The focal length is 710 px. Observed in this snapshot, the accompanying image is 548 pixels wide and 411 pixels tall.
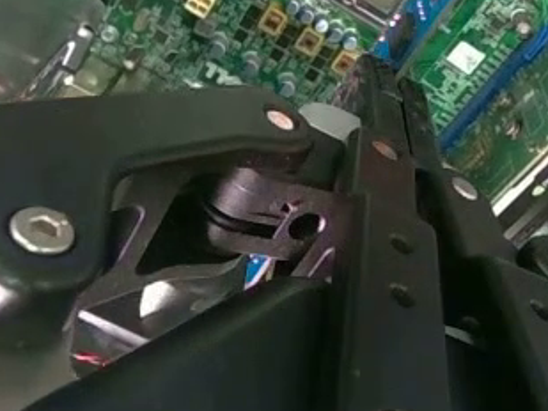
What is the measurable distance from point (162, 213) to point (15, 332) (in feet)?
0.109

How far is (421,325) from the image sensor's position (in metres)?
0.082

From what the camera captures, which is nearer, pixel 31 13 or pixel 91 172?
pixel 91 172

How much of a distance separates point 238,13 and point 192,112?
210mm

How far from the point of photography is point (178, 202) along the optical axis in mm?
112

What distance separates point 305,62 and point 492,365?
0.784ft

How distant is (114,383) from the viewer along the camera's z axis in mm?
68

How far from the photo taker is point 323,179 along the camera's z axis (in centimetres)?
12.0

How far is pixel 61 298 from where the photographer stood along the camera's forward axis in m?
0.072

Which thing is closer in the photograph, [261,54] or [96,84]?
[261,54]

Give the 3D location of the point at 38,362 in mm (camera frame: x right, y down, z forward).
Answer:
(-24, 16, 76)

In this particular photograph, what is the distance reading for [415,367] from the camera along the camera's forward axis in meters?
0.076

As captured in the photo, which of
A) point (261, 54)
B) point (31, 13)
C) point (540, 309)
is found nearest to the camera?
point (540, 309)

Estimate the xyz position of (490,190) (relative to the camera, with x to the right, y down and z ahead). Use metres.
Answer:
(0.082, -0.006, 0.261)

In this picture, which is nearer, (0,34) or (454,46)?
(0,34)

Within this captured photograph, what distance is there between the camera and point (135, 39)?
0.319 m

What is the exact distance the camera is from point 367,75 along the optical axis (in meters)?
0.152

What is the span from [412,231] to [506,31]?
0.725ft

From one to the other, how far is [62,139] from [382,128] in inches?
2.57

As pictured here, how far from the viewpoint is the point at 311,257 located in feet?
0.357

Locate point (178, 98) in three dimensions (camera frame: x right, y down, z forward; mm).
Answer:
(-14, -16, 107)

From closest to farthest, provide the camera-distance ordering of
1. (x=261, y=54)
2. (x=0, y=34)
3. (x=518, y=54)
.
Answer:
(x=0, y=34) → (x=518, y=54) → (x=261, y=54)
